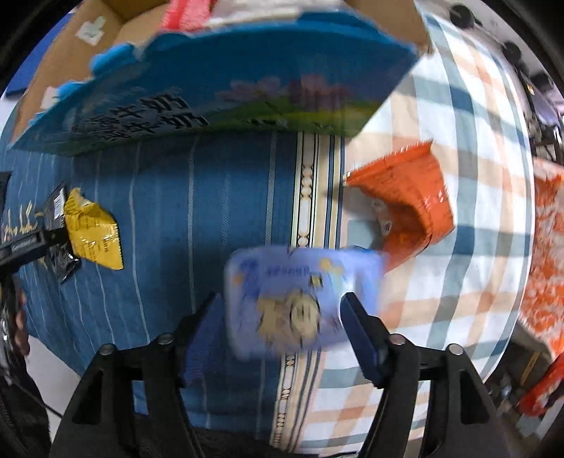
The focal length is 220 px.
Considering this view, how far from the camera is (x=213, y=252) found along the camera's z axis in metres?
0.181

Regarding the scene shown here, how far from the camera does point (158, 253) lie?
0.604 ft

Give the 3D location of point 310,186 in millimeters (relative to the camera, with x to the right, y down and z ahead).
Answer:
(23, -42, 168)

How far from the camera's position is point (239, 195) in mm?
172

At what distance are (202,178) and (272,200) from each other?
63mm

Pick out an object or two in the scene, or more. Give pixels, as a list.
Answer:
- cardboard box (71,53)
- orange packet (405,204)
- pale blue packet (303,296)
- blue carton (229,81)

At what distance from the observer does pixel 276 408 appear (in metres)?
0.203

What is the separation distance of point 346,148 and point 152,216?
183 mm

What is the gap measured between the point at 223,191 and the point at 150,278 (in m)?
0.116

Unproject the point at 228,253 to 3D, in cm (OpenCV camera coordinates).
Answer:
(-4.5, 1.2, 18.0)

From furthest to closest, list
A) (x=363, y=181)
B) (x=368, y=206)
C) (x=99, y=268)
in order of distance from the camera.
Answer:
(x=99, y=268) → (x=368, y=206) → (x=363, y=181)

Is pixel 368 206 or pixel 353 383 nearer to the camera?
pixel 368 206

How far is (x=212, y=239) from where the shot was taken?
0.588 ft

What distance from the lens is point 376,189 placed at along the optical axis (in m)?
0.139

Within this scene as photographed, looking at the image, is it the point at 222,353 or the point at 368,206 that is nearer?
the point at 368,206

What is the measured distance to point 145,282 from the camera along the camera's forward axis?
0.623 ft

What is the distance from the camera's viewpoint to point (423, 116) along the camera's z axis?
14.9cm

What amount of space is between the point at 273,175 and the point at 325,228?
0.194ft
